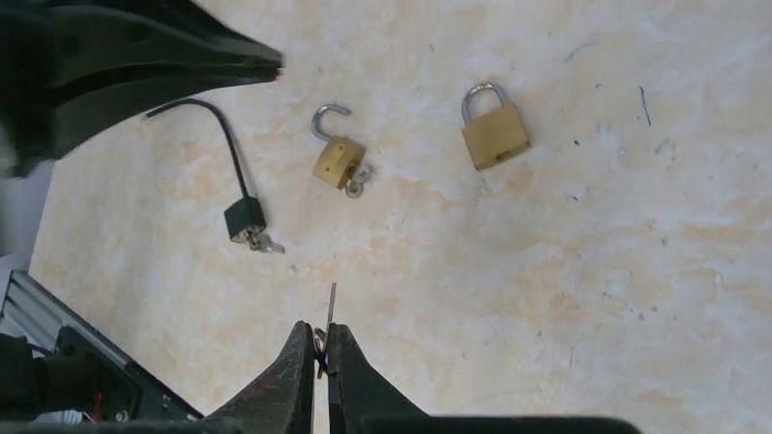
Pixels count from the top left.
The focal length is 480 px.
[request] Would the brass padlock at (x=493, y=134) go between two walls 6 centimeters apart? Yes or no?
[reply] Yes
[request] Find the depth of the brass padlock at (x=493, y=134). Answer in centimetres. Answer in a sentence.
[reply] The brass padlock at (x=493, y=134) sits 30.7 centimeters from the camera.
